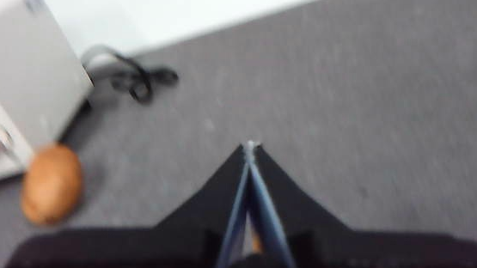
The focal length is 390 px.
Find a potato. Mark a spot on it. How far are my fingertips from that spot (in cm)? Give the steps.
Where the fingertips would meet: at (252, 153), depth ≈ 13.4 cm
Potato: at (51, 184), depth ≈ 40.1 cm
Ahead = object depth − fingertip depth = 40.1 − 13.4 = 26.7 cm
Right of the fingertips ≈ -20.6 cm
Down from the fingertips ≈ 8.3 cm
Total distance = √(ahead² + right² + down²) = √(26.7² + (-20.6)² + 8.3²) = 34.7 cm
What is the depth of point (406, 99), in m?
0.420
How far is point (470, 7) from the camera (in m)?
0.555
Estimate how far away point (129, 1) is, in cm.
77.4
